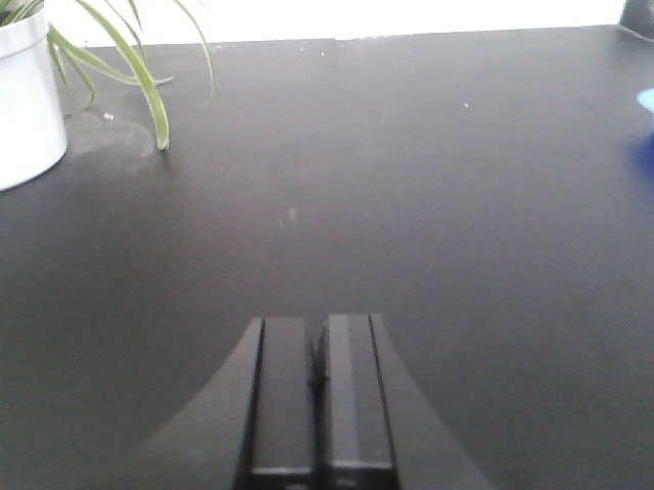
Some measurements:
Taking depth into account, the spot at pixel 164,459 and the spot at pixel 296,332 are 4.4 centimetres apart.
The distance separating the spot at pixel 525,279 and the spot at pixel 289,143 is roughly 26.7 centimetres.
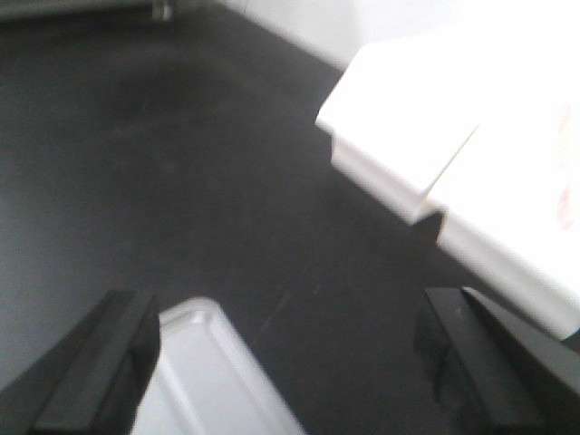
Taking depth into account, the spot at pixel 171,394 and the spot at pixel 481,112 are 33.3 centimetres apart.
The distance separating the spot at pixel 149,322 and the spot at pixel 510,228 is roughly 34.2 centimetres.
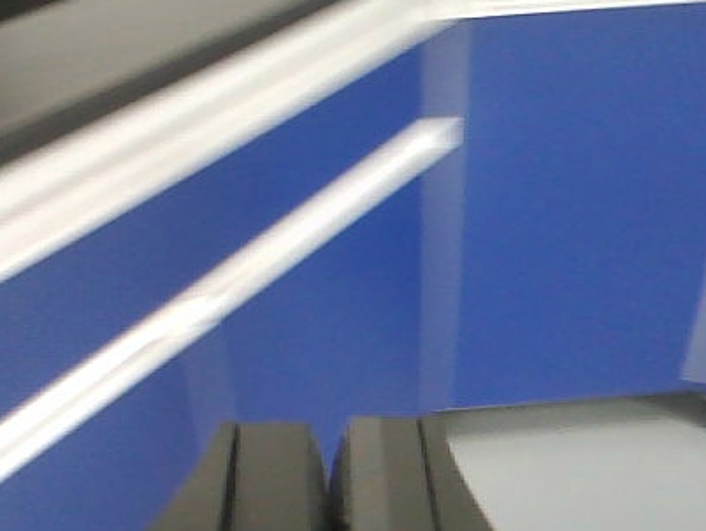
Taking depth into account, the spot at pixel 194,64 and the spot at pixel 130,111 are 5.4 centimetres apart.
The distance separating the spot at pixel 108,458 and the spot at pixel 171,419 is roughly 6.6 centimetres.
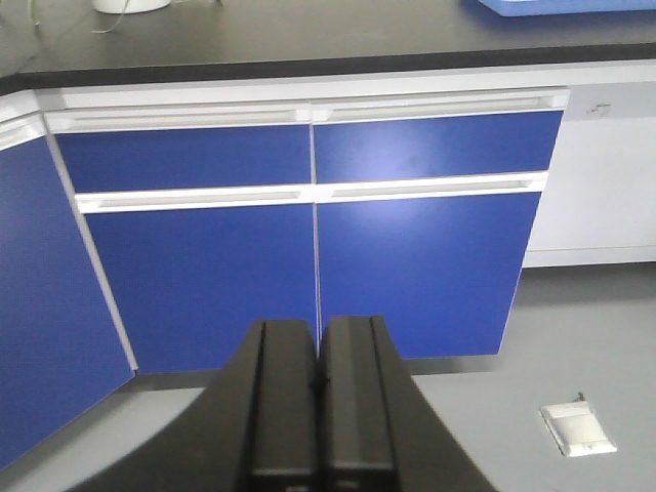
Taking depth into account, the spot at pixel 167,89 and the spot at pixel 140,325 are 50.8 centimetres apart.
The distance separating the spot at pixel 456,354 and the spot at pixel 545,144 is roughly 50.8 centimetres.
